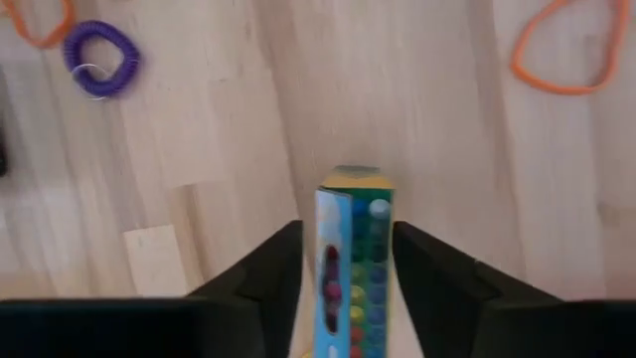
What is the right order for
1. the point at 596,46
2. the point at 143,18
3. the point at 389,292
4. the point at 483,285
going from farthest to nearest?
the point at 143,18
the point at 596,46
the point at 389,292
the point at 483,285

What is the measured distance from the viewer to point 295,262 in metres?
0.090

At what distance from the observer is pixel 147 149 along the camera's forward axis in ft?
0.747

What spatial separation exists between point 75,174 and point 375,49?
0.766 ft

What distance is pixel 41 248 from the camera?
0.815 ft

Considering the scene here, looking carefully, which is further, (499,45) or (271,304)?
(499,45)

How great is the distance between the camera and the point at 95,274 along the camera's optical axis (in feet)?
0.803

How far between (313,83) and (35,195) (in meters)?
0.229

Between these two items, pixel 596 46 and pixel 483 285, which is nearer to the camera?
pixel 483 285

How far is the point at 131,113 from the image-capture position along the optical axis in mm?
226

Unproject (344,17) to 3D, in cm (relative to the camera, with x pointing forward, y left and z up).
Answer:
(20.1, -1.5, 10.3)

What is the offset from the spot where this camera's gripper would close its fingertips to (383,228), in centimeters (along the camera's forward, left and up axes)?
(0.4, -1.2, 0.3)

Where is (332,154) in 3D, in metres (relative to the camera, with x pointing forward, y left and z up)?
(0.211, -0.008, 0.018)

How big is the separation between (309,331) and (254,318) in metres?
0.191

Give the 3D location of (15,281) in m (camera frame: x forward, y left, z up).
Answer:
(0.255, 0.244, -0.080)

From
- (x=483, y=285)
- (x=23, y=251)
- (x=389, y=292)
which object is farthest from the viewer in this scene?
(x=23, y=251)

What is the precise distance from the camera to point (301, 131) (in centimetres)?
21.2

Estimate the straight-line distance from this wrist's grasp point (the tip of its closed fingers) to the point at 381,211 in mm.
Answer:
15

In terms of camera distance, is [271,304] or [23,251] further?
[23,251]

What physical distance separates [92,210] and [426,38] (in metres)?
0.263

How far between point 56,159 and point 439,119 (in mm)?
276

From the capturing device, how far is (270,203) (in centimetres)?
22.0

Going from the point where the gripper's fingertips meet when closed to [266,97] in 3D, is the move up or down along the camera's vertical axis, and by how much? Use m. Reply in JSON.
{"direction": "up", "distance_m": 0.074}

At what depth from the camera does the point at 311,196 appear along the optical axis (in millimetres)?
216

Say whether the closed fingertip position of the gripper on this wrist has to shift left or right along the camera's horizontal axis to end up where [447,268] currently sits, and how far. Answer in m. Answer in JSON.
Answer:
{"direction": "right", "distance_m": 0.018}

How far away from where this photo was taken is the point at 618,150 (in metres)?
0.189

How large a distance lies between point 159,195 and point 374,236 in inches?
7.03
